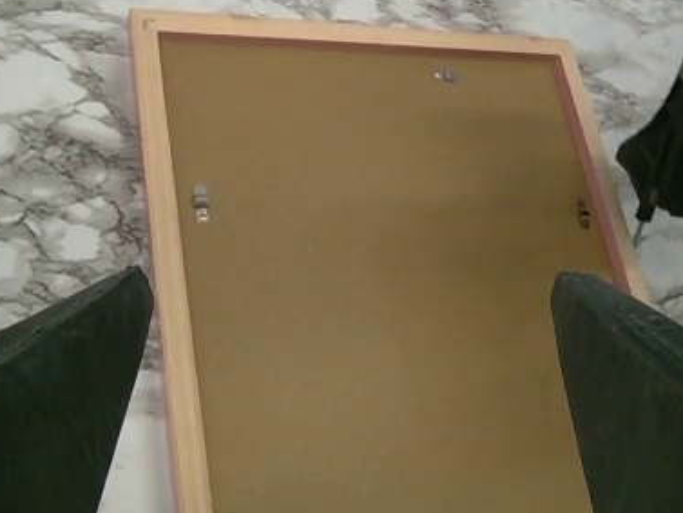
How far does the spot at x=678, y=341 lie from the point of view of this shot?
Roughly 10.0 centimeters.
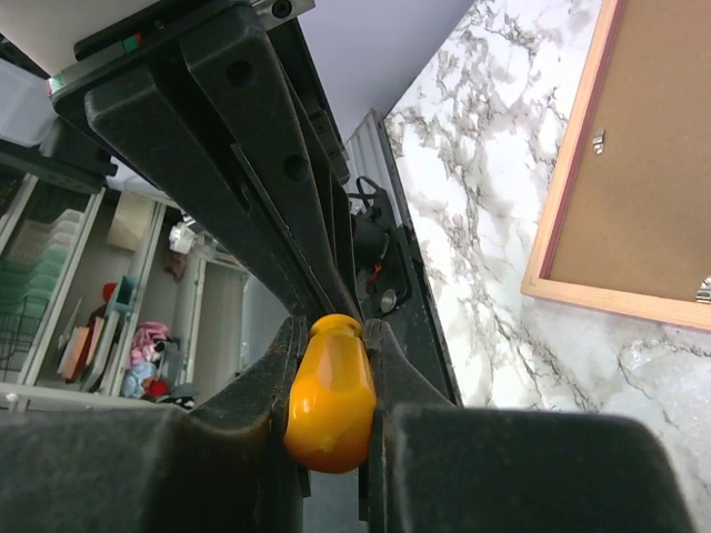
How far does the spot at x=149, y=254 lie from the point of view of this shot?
Roughly 235.4 centimeters.
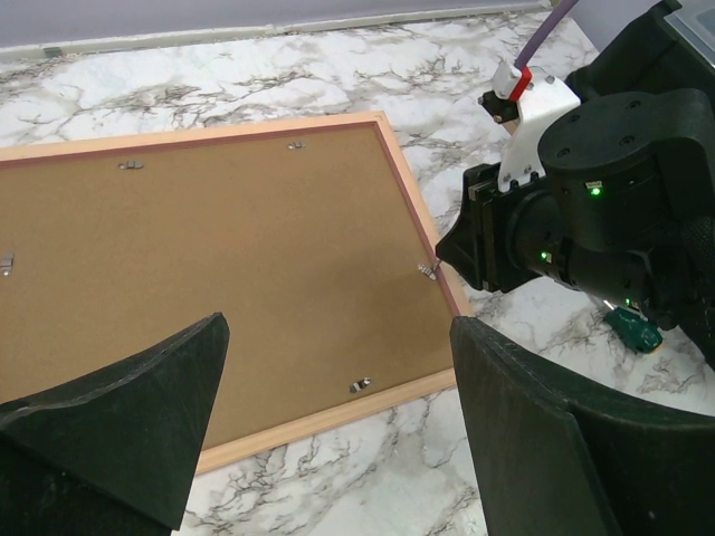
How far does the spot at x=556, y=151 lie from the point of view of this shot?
Roughly 21.7 centimeters.
